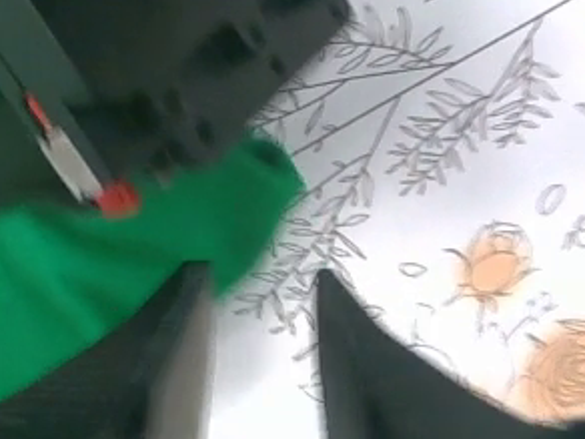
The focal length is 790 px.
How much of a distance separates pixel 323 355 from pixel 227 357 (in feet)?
0.28

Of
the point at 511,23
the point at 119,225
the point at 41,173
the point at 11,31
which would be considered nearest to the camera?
the point at 11,31

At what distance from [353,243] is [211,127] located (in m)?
0.10

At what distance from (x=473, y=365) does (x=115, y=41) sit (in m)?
0.15

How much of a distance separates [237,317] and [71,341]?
0.04m

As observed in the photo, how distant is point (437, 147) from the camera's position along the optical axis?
0.20 metres

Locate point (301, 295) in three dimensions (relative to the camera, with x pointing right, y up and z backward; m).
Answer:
(0.002, -0.019, -0.202)

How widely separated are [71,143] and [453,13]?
12.5 centimetres

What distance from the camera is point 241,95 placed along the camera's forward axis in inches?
4.45

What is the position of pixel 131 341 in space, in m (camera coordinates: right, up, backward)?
(-0.021, -0.016, -0.103)

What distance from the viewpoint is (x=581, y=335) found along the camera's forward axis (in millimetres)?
211

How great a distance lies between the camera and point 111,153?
95 mm

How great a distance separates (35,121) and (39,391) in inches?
1.41

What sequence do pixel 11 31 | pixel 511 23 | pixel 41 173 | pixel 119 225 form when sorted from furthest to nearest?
pixel 511 23, pixel 119 225, pixel 41 173, pixel 11 31

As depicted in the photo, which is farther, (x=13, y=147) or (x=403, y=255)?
(x=403, y=255)

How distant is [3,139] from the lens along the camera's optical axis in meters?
0.14

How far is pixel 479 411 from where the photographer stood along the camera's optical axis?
82 millimetres

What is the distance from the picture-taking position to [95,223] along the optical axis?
17.1cm

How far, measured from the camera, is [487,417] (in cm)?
8.0

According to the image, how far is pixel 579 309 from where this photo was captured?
0.21 m

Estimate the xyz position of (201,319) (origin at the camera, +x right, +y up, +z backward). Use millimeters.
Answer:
(-16, -18, -139)

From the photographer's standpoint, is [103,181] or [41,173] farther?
[41,173]

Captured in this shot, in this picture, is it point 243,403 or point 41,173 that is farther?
point 243,403
